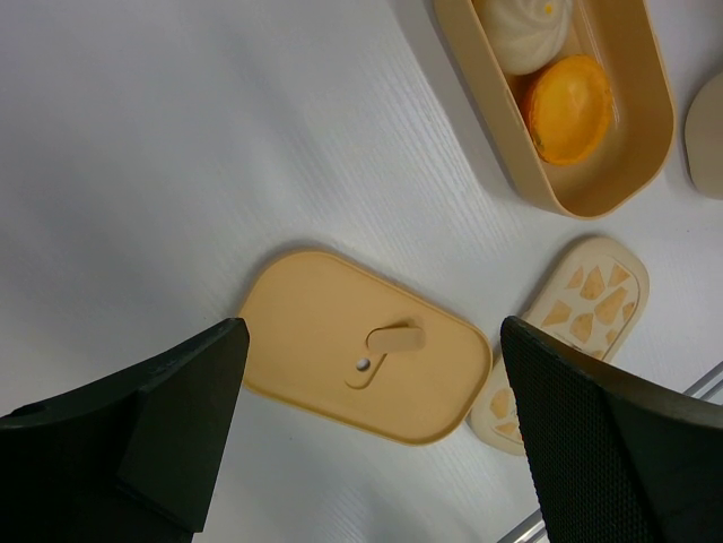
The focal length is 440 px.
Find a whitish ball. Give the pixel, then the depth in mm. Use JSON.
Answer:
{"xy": [524, 28], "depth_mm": 236}

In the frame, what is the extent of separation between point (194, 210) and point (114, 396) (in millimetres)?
179

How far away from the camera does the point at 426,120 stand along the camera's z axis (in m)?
0.271

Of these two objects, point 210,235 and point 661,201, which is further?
point 661,201

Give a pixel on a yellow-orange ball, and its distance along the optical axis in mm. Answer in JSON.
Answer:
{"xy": [567, 108], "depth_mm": 269}

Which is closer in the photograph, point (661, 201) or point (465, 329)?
point (465, 329)

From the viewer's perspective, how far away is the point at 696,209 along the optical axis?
36.3 centimetres

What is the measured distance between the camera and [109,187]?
22.9cm

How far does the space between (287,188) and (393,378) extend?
149mm

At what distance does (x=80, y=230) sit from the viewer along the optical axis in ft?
0.755

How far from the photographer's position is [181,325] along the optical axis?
25.9cm

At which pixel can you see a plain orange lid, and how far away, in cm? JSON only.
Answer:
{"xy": [316, 328], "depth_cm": 28.1}

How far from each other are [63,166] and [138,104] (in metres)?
0.049

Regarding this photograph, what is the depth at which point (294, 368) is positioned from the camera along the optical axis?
285 mm

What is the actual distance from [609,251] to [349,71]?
0.773 ft

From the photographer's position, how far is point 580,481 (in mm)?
92

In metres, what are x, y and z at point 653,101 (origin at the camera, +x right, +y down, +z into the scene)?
(0.184, -0.110, 0.281)

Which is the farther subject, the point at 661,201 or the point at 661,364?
the point at 661,364

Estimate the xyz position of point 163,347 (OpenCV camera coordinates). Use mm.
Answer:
(-121, 45, 259)

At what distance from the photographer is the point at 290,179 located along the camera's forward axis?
256 mm
